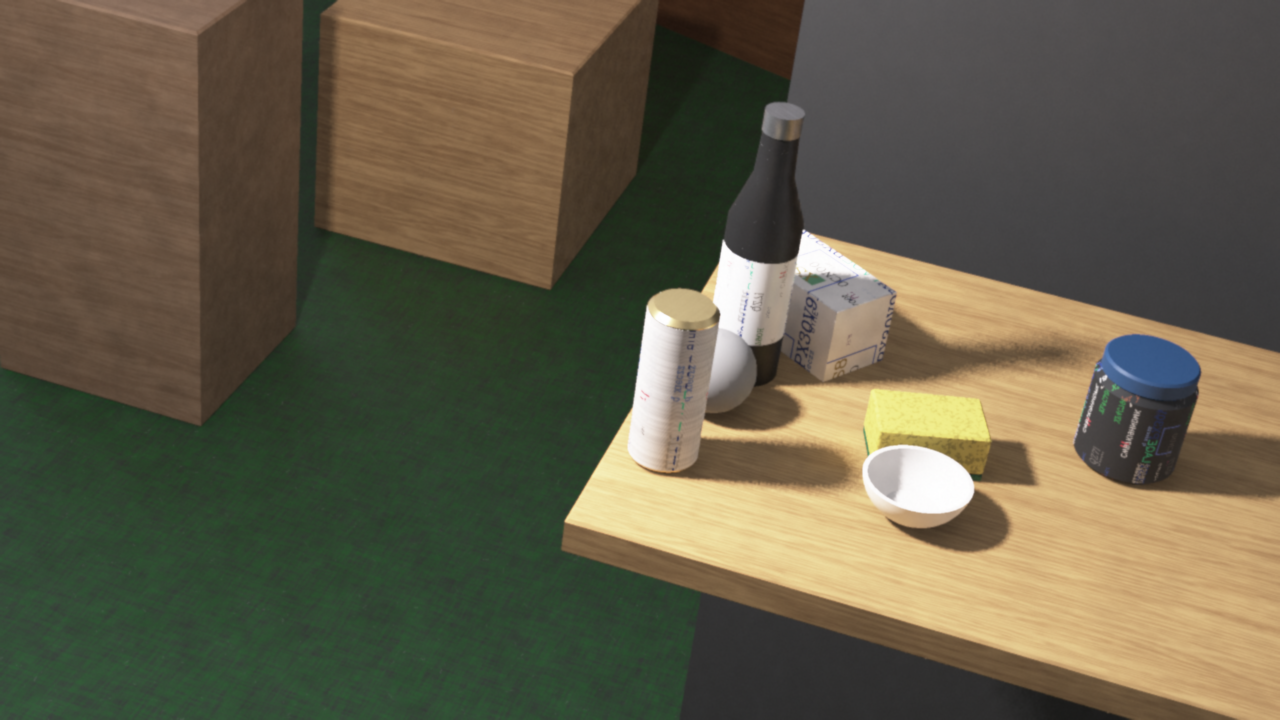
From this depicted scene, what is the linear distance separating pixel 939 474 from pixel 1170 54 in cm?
55.4

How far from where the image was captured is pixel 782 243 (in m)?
1.467

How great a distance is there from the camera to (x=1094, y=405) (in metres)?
1.472

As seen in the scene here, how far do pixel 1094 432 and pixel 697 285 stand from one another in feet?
6.867

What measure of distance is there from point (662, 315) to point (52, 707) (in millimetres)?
1426

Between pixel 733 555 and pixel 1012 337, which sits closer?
pixel 733 555

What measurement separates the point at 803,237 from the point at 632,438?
0.289m

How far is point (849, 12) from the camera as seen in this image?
6.005 ft

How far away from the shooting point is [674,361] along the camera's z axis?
1.366 meters

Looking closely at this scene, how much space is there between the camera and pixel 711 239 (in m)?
3.699

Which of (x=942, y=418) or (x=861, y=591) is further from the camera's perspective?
(x=942, y=418)

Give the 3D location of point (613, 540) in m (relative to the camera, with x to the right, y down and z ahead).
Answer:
(-0.019, 0.129, 1.360)

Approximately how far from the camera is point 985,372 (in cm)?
159.8

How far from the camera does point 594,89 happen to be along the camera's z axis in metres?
3.391

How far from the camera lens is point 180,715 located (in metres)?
2.471

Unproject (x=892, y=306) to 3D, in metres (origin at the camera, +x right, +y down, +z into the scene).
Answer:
(0.207, -0.044, 1.564)

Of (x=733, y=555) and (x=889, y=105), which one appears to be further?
(x=889, y=105)
